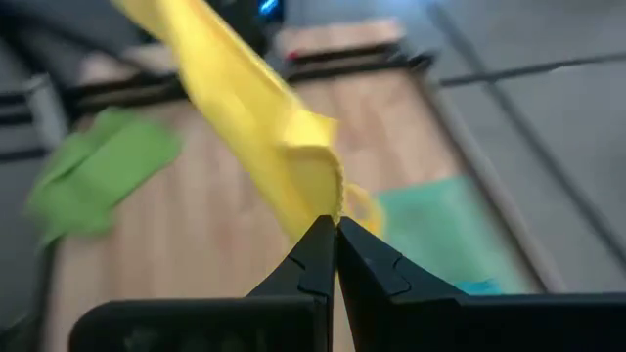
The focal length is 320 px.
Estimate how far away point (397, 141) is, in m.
0.652
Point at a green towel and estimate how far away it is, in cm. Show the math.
Position in the image: (108, 157)
Endpoints: (46, 227), (147, 119)
Span in pixels = √((147 − 46)² + (227 − 119)²) = 148 px
Real span ≈ 24.6 cm
Distance = focal length × real span / span in pixels = 320 × 24.6 / 148 = 53.2 cm
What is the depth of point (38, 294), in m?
0.465
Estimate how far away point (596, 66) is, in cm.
214.0
